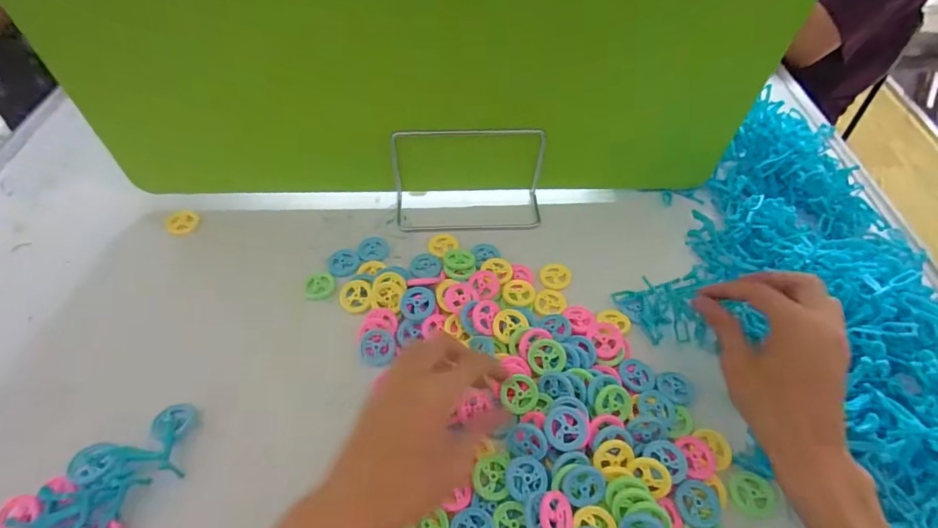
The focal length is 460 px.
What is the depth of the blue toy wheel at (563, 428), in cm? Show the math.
Edge pixels: (566, 405), (566, 451)
True span ~ 3.3 cm
Apparent span = 451 - 405 = 46 px
Depth = focal length * true span / apparent span = 460 * 3.3 / 46 = 33.0 cm
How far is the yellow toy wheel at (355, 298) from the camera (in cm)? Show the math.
Edge pixels: (355, 279), (355, 313)
True span ~ 3.0 cm
Apparent span = 313 - 279 = 34 px
Depth = focal length * true span / apparent span = 460 * 3.0 / 34 = 40.6 cm
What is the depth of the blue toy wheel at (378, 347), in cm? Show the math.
Edge pixels: (378, 328), (378, 367)
True span ~ 3.2 cm
Apparent span = 367 - 328 = 39 px
Depth = focal length * true span / apparent span = 460 * 3.2 / 39 = 37.7 cm
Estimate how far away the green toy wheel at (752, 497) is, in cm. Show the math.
Edge pixels: (729, 493), (776, 493)
True span ~ 3.4 cm
Apparent span = 776 - 729 = 47 px
Depth = focal length * true span / apparent span = 460 * 3.4 / 47 = 33.3 cm
